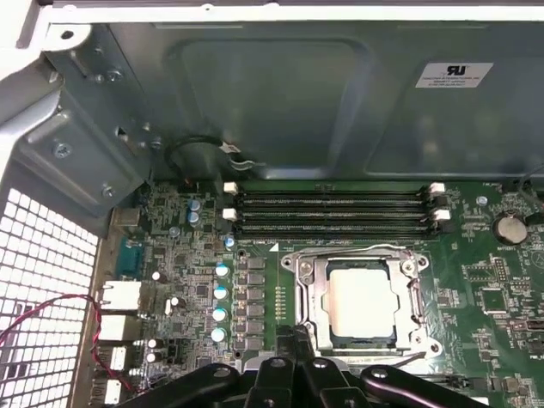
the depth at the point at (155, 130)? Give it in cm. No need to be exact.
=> 20 cm.
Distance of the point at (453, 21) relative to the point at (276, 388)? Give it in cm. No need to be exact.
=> 13 cm.
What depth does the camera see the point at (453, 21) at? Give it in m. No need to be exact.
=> 0.12 m.
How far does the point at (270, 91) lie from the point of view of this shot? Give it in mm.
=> 173 mm.
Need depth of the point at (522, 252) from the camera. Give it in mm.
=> 239 mm.
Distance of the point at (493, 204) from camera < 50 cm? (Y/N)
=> Y.
